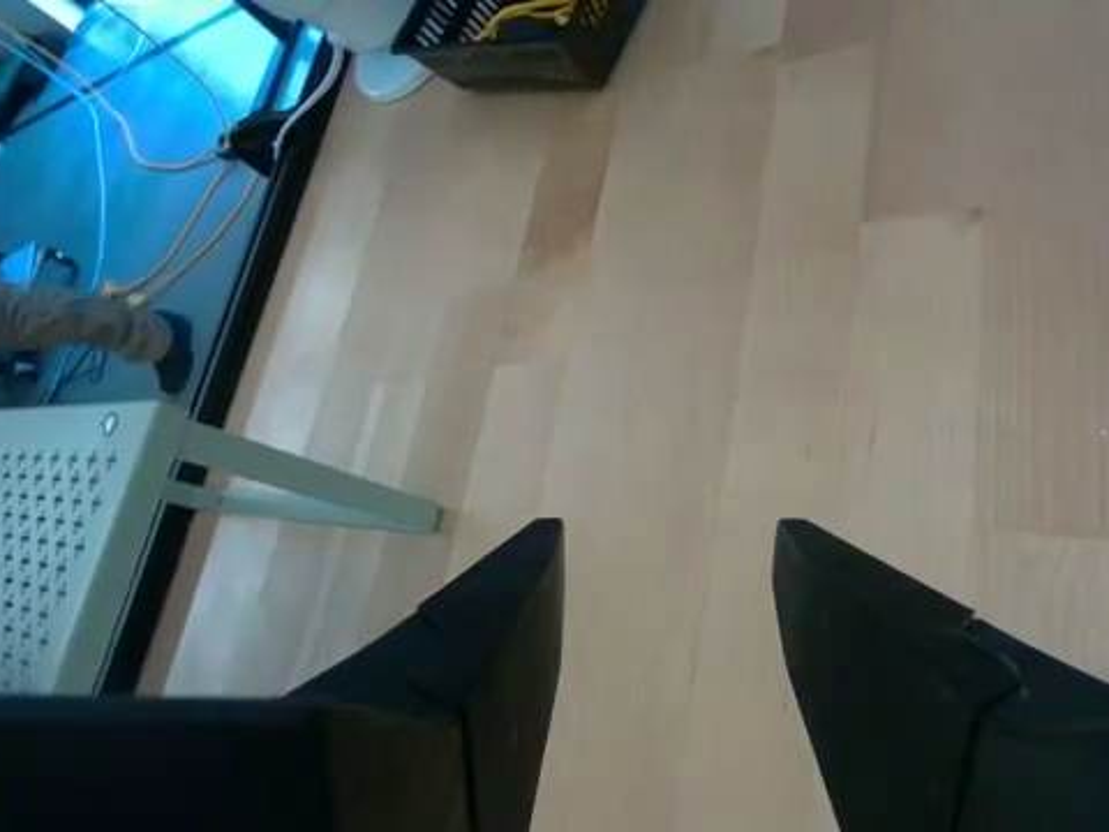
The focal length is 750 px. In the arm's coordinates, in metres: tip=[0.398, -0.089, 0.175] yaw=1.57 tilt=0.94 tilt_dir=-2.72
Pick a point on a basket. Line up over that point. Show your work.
Basket: pixel (569, 61)
Where the gripper would land: (893, 695)
Offset right in the picture ~ -0.106 m
Offset up in the picture ~ 0.335 m
Picture right, in the arm's axes = (cos(yaw), sin(yaw)) = (cos(1.57), sin(1.57)) = (0.001, 1.000)
Picture up, in the arm's axes = (-sin(yaw), cos(yaw)) = (-1.000, 0.001)
Move = offset right * picture right + offset up * picture up = -0.106 * (0.001, 1.000) + 0.335 * (-1.000, 0.001) = (-0.335, -0.106) m
Target = tip + move = (0.398, -0.089) + (-0.335, -0.106) = (0.063, -0.195) m
Length of the move = sqrt((-0.335)**2 + (-0.106)**2) = 0.351 m
Lined up already (within 0.02 m)? 0.351 >= 0.02, so no
